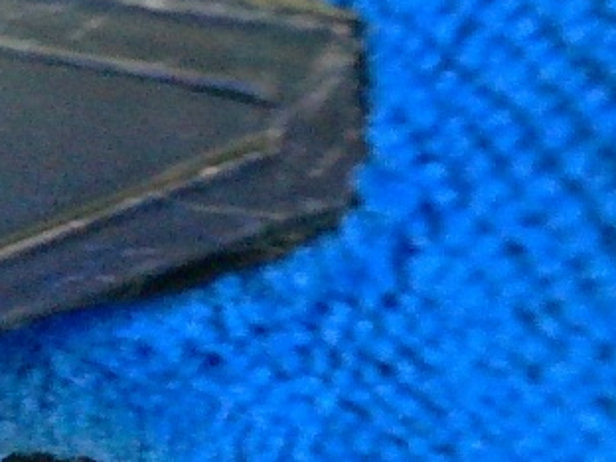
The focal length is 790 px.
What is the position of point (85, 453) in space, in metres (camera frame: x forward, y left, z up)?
(0.074, 0.020, -0.020)

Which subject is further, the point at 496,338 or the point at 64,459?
the point at 64,459

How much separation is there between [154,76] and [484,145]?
0.96 inches

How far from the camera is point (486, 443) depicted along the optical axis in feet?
0.197

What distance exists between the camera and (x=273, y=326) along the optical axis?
0.062 metres

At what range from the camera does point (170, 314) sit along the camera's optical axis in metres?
0.064

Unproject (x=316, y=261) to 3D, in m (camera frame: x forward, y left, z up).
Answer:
(0.060, -0.001, -0.002)

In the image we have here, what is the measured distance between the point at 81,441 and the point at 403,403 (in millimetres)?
30

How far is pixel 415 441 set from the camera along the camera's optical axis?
0.061m

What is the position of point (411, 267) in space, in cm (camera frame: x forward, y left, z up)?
(5.8, -0.8, -0.3)

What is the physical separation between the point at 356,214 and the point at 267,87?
11mm

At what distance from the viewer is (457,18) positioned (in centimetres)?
5.6

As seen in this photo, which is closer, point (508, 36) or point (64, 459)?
point (508, 36)

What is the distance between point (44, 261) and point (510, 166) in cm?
3.5

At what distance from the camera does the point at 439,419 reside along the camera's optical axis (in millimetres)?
60

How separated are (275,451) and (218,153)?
2.5 cm

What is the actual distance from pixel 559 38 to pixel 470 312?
2.1cm

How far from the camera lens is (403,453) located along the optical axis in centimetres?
6.2

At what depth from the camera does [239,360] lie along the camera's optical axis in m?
0.063

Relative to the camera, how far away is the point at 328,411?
0.062m
